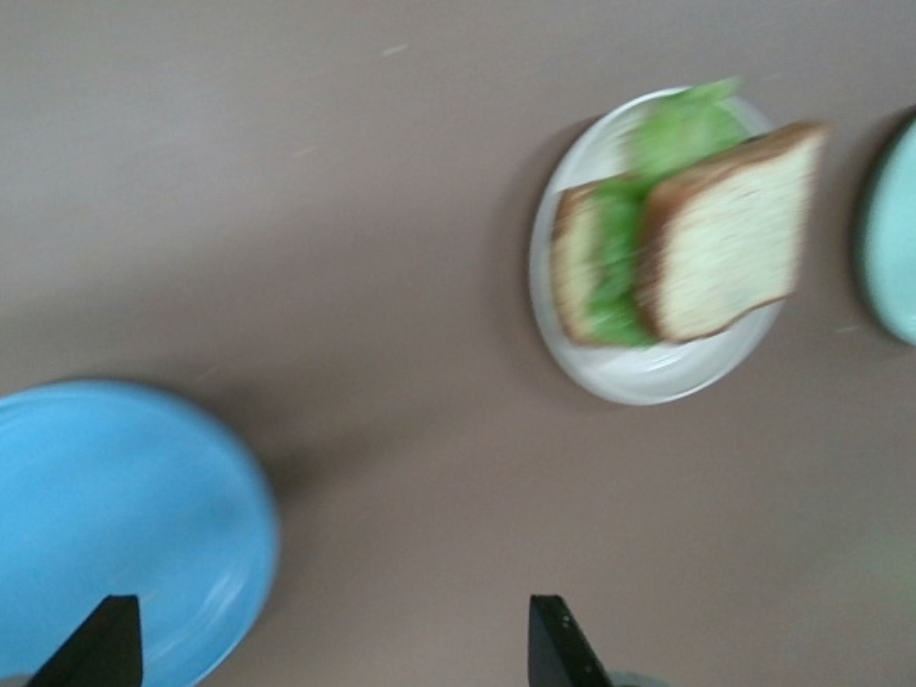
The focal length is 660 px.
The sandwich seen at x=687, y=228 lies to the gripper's right.
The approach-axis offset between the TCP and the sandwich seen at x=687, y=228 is 0.207 m.
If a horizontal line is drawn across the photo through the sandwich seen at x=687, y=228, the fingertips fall below it.
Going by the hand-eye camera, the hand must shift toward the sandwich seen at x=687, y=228 up.
